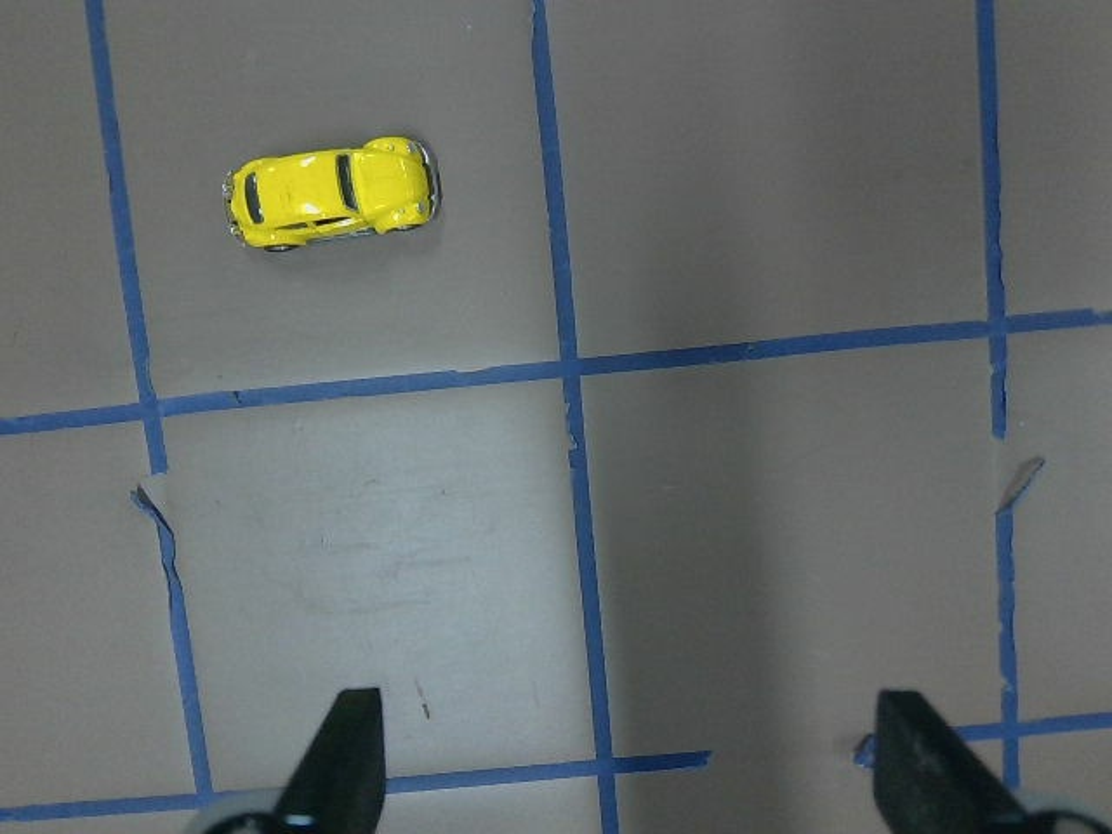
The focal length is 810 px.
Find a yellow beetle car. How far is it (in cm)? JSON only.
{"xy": [296, 200], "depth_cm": 41.5}
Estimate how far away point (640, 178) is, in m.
0.45
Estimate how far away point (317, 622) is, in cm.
47.5
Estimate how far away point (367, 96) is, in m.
0.45
